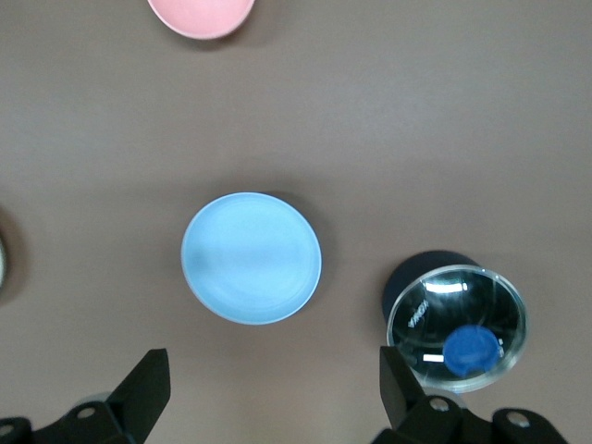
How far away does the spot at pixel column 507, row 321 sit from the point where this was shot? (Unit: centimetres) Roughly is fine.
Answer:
Approximately 42cm
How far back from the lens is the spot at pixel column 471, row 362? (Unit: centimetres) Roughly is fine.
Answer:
Approximately 41cm
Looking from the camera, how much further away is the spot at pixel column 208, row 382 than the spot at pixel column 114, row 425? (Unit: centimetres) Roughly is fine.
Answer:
Approximately 48cm
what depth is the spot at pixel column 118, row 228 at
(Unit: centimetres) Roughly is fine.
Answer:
Approximately 54cm
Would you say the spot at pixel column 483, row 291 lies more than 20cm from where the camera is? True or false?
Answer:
True
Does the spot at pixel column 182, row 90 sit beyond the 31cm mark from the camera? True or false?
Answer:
True
